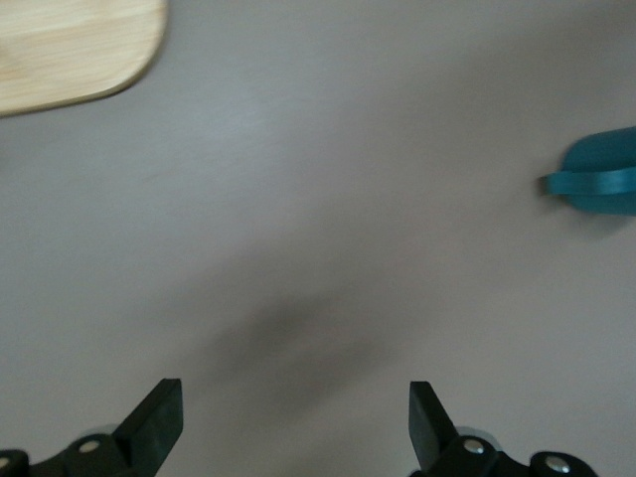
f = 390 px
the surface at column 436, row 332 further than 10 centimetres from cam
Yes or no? yes
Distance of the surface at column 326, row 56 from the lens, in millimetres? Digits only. 309
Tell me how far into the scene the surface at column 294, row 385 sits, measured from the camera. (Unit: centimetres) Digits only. 33.7
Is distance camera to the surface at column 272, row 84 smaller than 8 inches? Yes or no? no
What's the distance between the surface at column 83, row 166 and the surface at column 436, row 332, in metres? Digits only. 0.325
